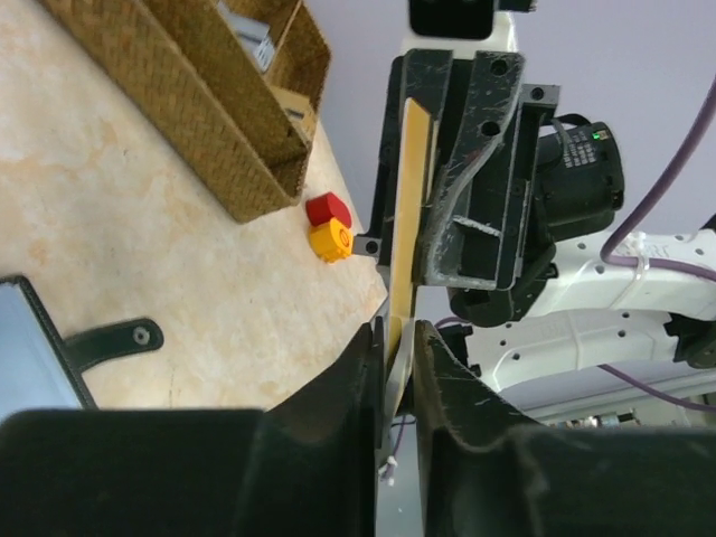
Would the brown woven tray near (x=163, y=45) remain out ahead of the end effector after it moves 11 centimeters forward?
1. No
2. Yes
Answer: 2
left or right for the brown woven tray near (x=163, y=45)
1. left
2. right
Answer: 1
